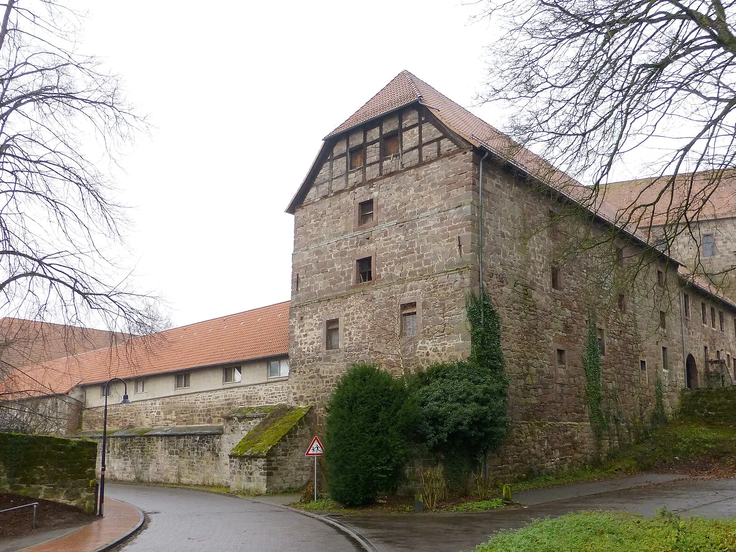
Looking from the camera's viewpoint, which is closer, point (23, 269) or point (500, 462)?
point (23, 269)

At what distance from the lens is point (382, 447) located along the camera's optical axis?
57.0ft

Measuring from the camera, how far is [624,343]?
1031 inches

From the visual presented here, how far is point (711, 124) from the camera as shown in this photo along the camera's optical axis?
26.7 feet

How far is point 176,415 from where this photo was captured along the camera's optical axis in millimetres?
30005

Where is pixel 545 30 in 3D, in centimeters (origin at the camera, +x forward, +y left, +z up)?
(884, -218, 300)

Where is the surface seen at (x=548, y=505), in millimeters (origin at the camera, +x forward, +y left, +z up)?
(16184, -4046, -5148)

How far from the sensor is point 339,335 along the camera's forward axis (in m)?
22.4

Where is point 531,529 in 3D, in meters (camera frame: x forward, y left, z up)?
(10.43, -2.36, -3.66)

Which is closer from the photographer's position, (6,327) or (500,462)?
(6,327)

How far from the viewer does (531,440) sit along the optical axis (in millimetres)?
20227

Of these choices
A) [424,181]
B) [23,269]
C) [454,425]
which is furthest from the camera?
[424,181]

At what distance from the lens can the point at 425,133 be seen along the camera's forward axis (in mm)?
21306

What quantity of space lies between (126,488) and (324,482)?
11.0 meters

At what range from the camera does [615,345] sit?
25549mm

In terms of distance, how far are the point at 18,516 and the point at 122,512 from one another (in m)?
3.56

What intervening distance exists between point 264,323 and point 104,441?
11.5 m

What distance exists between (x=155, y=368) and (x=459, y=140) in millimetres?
18138

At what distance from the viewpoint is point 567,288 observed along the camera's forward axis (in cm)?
2324

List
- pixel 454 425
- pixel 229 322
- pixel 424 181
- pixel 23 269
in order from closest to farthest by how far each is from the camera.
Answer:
pixel 23 269 → pixel 454 425 → pixel 424 181 → pixel 229 322

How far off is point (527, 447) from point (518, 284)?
458 centimetres

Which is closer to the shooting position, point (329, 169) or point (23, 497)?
point (23, 497)

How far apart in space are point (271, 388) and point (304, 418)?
3.57 metres
